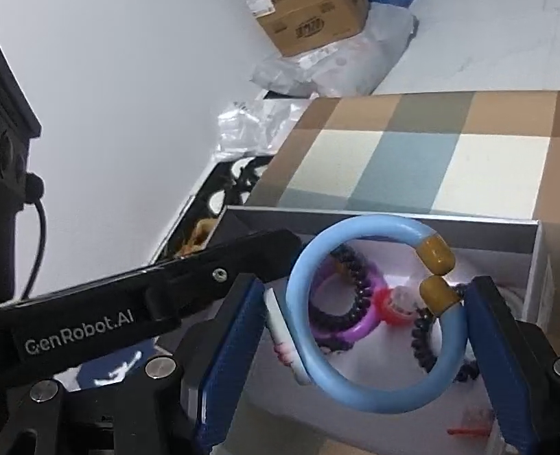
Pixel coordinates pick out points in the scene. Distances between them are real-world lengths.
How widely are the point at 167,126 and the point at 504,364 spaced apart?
41.99 inches

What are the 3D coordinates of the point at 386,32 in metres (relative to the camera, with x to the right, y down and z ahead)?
(0.270, -0.517, 1.014)

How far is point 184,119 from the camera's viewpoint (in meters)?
1.07

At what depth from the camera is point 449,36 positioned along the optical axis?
0.99 m

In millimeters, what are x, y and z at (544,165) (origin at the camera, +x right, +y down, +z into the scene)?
(151, -33, 207)

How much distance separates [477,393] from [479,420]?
1.3 cm

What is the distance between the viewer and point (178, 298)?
12.0cm

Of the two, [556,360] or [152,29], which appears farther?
[152,29]

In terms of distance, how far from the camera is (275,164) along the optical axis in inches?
14.21

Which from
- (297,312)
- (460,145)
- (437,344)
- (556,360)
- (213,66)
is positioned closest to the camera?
(556,360)

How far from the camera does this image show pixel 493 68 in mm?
838

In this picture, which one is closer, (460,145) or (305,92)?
(460,145)

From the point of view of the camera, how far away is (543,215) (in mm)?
194

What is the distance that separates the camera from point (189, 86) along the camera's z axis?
3.479 ft

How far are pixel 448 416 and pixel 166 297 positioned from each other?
0.442 ft

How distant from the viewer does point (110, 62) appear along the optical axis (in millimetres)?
909

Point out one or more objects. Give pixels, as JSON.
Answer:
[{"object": "light blue bangle", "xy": [355, 377]}]

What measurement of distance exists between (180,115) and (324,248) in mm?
1025
